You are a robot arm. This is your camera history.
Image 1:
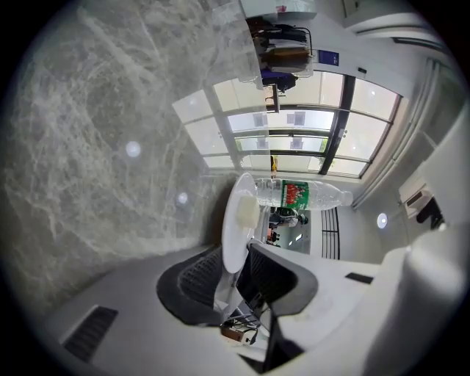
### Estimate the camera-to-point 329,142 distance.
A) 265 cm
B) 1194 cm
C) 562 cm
A) 265 cm

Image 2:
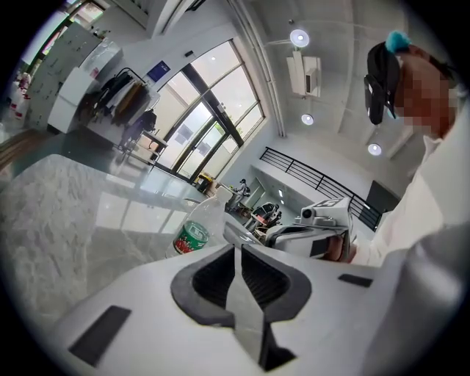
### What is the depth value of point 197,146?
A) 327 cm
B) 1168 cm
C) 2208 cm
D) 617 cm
A) 327 cm

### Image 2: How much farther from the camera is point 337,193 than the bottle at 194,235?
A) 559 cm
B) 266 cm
B) 266 cm

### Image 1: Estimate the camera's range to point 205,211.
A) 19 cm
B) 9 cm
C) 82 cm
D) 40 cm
B) 9 cm

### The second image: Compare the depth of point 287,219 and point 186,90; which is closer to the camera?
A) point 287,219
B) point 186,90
B) point 186,90

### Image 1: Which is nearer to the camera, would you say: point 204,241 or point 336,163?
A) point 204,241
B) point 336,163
A) point 204,241

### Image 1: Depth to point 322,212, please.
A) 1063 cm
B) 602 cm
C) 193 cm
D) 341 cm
D) 341 cm

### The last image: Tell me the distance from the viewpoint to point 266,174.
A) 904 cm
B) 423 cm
B) 423 cm

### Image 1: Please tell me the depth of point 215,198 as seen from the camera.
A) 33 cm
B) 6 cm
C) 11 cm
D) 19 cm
C) 11 cm

